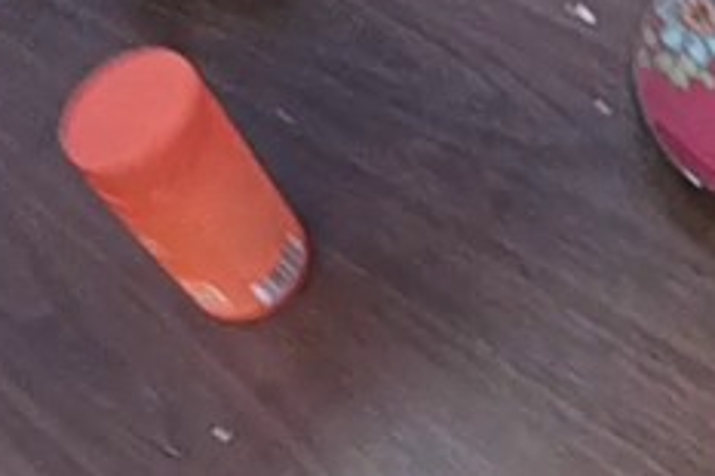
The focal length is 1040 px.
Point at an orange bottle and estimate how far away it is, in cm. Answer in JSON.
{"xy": [148, 136], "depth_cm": 32.0}
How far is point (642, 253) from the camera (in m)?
0.387
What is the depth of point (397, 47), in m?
0.466
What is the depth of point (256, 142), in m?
0.455
